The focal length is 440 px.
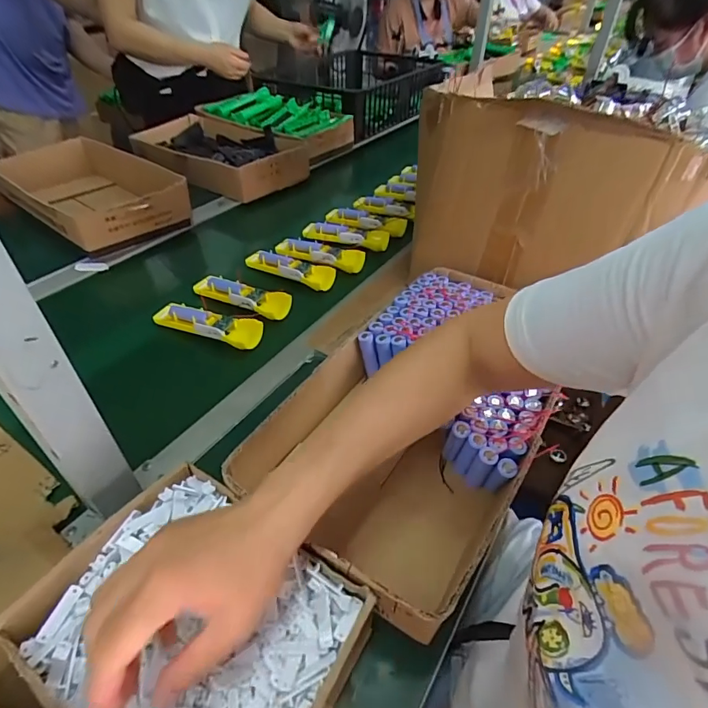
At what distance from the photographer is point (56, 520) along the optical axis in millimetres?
423

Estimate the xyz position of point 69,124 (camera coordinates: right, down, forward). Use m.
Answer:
(-0.839, -0.677, 1.307)

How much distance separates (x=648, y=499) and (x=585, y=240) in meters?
0.430

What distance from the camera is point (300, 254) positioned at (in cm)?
76.5

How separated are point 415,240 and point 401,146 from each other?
2.023ft

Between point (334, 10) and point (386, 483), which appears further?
point (334, 10)

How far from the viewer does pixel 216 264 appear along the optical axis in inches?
37.03

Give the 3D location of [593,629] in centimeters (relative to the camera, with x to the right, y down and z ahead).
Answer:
(11.0, 12.7, 20.3)

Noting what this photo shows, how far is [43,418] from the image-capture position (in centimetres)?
32.0

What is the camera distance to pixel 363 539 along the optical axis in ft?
1.399

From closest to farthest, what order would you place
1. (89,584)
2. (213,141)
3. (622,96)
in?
(89,584) → (213,141) → (622,96)

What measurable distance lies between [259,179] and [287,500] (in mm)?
782

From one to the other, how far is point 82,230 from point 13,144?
0.848 meters

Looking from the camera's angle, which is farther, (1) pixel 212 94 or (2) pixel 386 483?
(1) pixel 212 94

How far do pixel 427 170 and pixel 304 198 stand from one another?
45.2cm

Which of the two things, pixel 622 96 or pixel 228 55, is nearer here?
pixel 228 55

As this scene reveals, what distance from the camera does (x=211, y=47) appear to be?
38.05 inches

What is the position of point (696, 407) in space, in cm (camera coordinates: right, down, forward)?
(15.6, 2.5, 20.2)

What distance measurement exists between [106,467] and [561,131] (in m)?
0.580

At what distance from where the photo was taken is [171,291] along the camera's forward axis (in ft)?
2.814

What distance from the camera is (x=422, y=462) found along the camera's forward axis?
1.588 ft

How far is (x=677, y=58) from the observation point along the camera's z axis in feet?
2.989

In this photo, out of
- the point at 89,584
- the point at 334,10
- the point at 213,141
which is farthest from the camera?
the point at 334,10
